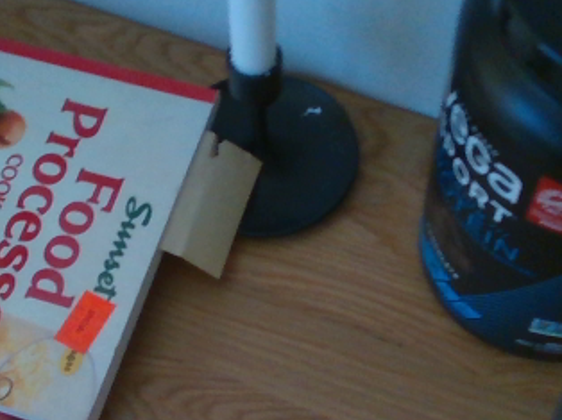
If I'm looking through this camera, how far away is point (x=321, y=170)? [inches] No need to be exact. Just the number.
23

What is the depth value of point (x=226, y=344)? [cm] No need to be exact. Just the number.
56

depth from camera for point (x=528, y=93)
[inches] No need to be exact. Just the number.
15

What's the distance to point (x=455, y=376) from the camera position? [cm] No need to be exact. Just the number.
55

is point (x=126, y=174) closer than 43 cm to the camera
No

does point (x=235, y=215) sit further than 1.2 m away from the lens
No

